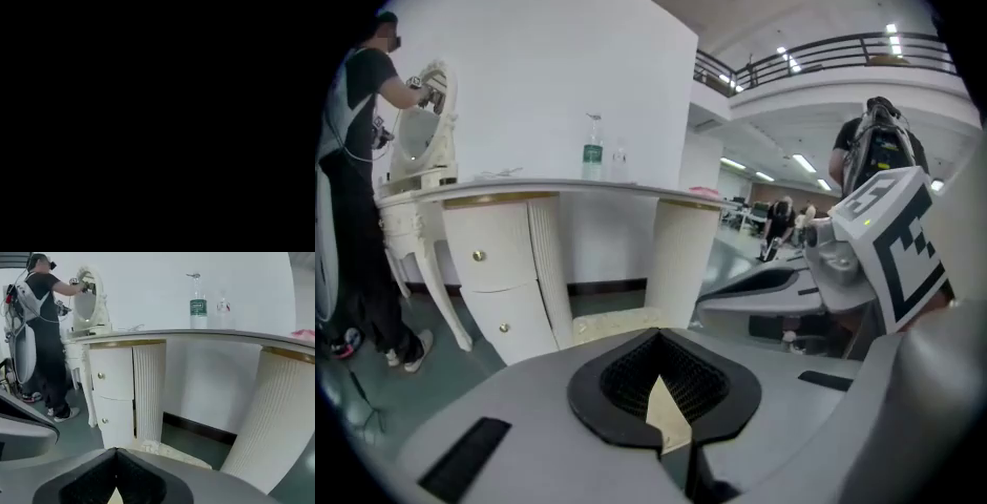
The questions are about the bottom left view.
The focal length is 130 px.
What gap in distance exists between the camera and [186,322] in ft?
2.47

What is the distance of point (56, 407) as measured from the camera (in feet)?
3.18

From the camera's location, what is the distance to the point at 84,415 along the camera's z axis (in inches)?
44.39

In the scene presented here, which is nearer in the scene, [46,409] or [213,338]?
[213,338]

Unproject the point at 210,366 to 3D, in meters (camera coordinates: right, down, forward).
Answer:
(0.336, -0.075, 0.854)

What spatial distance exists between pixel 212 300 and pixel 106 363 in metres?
0.62

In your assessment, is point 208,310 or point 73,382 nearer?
point 208,310

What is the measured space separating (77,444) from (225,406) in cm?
108.1

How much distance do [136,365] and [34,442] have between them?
0.46 metres

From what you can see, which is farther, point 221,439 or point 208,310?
point 221,439

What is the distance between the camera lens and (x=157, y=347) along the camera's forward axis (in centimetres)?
55.5

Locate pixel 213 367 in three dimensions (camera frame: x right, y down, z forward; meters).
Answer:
(0.355, -0.064, 0.846)

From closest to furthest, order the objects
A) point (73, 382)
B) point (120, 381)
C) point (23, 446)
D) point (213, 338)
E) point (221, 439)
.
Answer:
point (23, 446), point (213, 338), point (120, 381), point (221, 439), point (73, 382)

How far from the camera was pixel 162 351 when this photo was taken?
58.9cm

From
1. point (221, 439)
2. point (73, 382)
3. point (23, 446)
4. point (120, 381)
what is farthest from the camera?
point (73, 382)

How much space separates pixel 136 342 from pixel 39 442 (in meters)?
0.46

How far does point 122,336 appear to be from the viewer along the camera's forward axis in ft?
1.32

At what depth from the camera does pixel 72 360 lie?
0.90 metres

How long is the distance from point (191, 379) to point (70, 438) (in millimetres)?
1025

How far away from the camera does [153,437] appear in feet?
2.25

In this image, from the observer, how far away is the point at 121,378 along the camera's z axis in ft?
1.68

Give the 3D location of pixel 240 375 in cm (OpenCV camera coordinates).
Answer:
(50.4, -2.2, 78.1)

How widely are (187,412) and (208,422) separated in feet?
0.56
